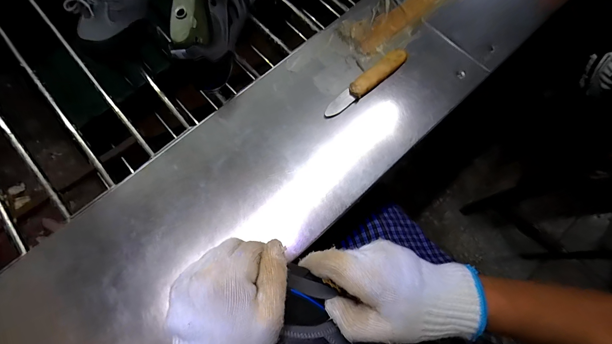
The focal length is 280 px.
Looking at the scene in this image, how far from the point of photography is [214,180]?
0.386m

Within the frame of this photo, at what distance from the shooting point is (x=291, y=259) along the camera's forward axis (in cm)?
35.4

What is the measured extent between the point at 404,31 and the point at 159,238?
0.481m

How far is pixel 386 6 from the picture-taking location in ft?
1.500

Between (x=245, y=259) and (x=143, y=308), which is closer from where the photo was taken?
(x=245, y=259)

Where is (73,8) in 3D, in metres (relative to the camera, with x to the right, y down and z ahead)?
(-0.362, -0.255, 0.436)

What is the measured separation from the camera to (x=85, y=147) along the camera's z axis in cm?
43.4

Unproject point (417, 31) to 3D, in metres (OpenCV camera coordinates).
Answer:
(0.180, -0.228, 0.451)

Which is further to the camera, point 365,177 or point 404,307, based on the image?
point 365,177

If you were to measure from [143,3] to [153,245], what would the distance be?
15.88 inches

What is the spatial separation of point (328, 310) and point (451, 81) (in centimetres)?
37.3

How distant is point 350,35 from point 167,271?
0.437 meters

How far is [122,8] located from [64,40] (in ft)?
0.484

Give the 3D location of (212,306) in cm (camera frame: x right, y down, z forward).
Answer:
(-7.3, 10.5, 21.8)

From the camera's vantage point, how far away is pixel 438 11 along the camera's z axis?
1.537 ft

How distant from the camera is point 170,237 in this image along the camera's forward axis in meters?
0.365

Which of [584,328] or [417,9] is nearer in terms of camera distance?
[584,328]

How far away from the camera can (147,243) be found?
1.187ft

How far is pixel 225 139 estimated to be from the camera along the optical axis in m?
0.404

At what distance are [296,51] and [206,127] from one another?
7.45 inches

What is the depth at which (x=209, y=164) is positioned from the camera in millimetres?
394

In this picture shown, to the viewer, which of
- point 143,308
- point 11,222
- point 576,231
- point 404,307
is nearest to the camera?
point 404,307

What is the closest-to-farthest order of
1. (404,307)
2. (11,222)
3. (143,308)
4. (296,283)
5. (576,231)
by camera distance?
(404,307) < (296,283) < (143,308) < (11,222) < (576,231)
